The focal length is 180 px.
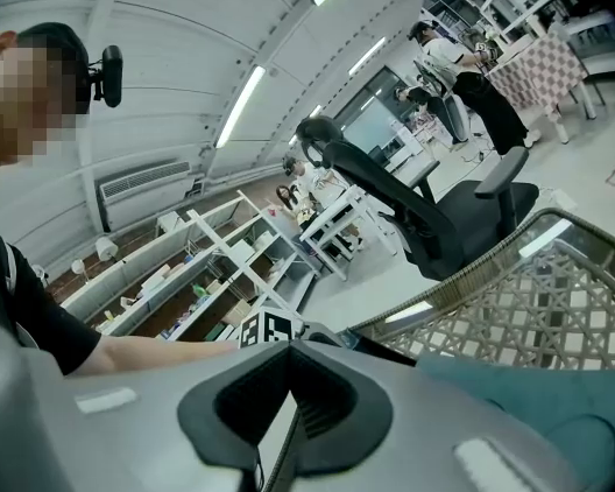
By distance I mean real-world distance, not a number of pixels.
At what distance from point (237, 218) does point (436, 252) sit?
3153mm

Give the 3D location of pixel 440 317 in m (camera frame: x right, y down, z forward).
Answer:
(0.243, 0.125, 0.265)

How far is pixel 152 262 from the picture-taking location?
5.300 feet

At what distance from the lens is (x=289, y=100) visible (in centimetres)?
307.8

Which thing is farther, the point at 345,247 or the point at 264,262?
the point at 264,262

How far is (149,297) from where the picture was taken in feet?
3.813

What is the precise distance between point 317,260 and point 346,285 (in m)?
1.108

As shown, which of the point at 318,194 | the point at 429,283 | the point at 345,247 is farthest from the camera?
the point at 345,247

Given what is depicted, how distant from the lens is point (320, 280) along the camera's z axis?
2.774 m

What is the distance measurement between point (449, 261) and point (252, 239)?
2.914 metres

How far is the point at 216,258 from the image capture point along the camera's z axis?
2.373m

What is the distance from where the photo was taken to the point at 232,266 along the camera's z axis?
234.4cm

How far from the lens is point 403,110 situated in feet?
12.361

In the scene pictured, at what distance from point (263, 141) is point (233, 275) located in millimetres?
3398

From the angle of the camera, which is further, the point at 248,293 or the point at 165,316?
the point at 248,293

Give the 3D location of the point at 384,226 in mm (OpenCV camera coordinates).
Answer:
(1060, -266, 2322)

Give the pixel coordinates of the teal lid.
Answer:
(571, 405)

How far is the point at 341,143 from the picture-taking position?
1.441 feet
